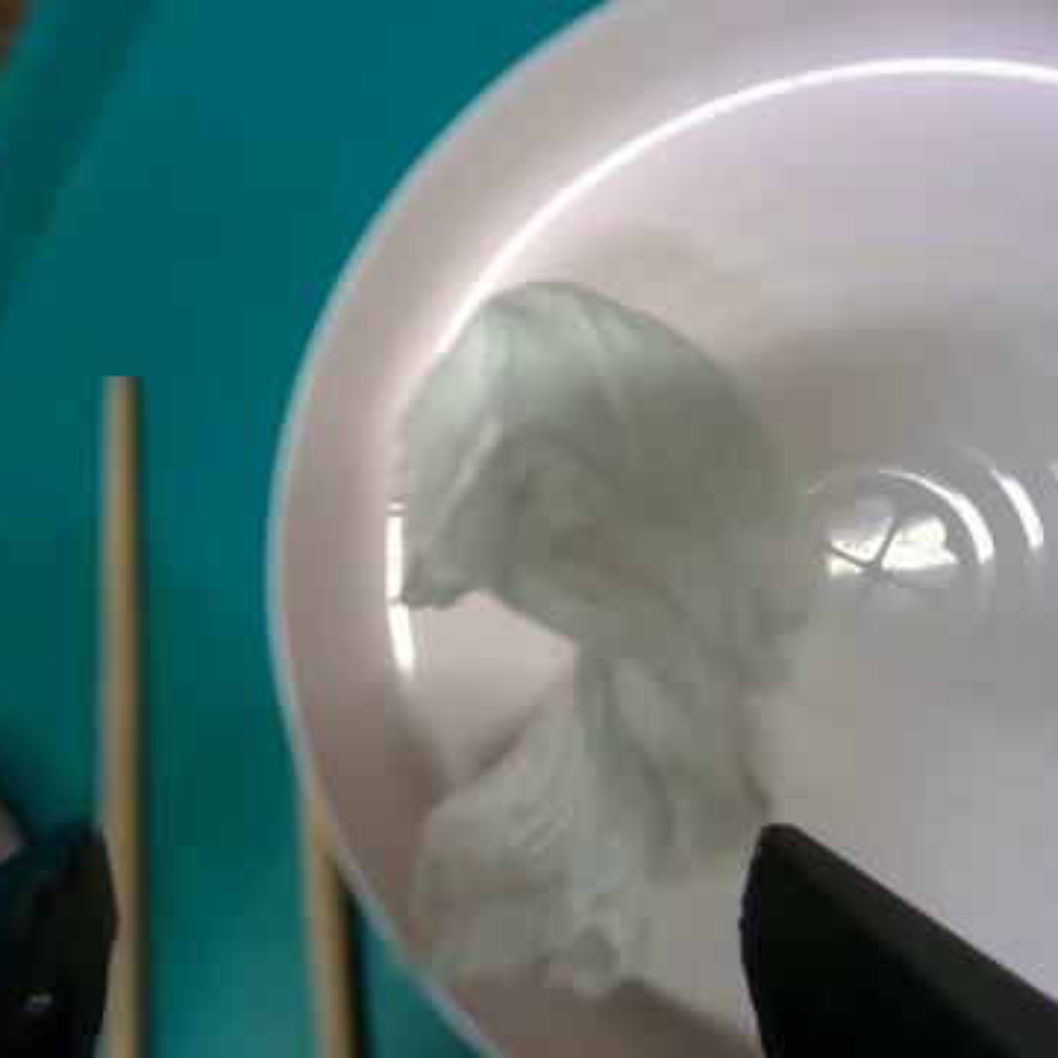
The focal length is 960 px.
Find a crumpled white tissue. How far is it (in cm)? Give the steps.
Location: (595, 589)
Edge pixels: (599, 295), (630, 973)
Size in pixels = √((630 - 599)² + (973 - 295)²) = 679 px
True size ≈ 11.2 cm
Depth = focal length × true size / size in pixels = 960 × 11.2 / 679 = 15.8 cm
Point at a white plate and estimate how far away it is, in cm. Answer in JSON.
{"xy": [1047, 442], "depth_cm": 14.3}
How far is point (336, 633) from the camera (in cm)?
16.3
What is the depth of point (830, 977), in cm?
7.5
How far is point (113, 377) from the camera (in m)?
0.195
